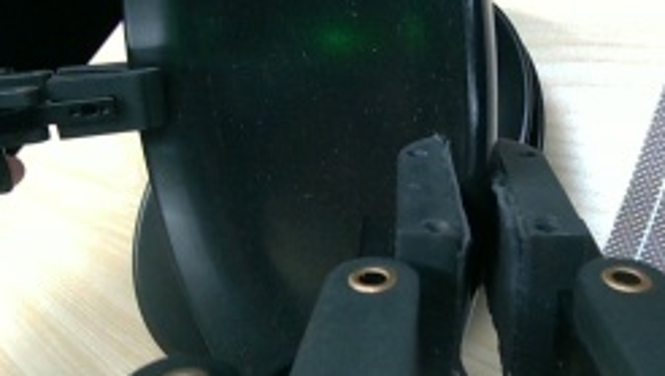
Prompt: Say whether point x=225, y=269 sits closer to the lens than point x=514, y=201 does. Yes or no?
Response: No.

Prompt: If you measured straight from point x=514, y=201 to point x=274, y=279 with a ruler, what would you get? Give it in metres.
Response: 0.138

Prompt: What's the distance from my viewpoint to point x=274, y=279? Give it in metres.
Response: 0.210

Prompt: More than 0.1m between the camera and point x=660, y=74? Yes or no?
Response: Yes.

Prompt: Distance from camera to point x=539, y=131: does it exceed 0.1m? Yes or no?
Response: Yes.

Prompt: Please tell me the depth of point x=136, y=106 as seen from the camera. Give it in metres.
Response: 0.239

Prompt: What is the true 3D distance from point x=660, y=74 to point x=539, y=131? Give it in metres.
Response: 0.060

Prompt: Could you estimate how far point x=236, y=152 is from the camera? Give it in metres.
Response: 0.221

